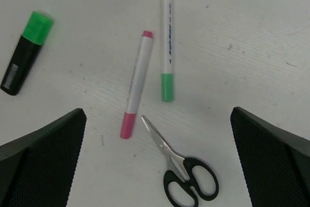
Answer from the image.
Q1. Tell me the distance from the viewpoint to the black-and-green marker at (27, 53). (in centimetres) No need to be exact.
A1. ~30 centimetres

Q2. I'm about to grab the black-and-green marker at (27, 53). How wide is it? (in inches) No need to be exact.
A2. ~1 inch

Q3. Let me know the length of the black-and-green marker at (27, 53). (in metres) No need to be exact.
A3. ~0.11 metres

